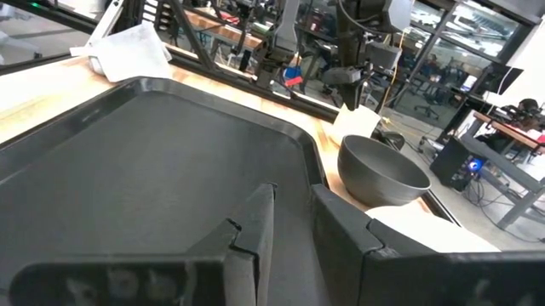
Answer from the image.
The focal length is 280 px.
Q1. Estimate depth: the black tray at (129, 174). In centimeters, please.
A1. 31.1 cm

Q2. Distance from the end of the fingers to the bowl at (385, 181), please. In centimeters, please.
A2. 31.8 cm

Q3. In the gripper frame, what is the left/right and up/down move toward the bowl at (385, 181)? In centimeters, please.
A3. 15.2 cm right; 11.9 cm down

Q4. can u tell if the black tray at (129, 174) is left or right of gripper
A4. left

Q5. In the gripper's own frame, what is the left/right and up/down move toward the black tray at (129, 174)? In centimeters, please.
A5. 16.7 cm left; 7.7 cm down

